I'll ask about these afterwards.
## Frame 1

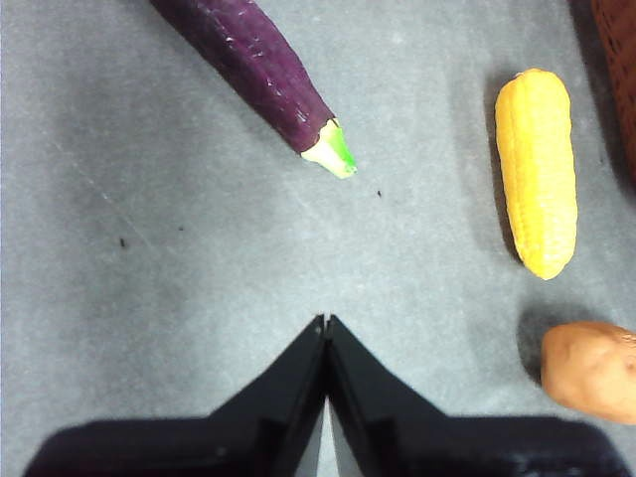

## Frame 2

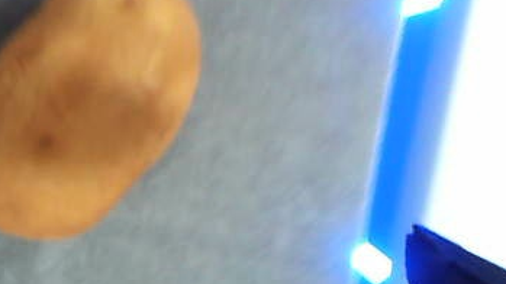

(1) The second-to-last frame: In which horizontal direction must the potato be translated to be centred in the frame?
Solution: Left.
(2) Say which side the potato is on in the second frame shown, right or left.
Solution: Left.
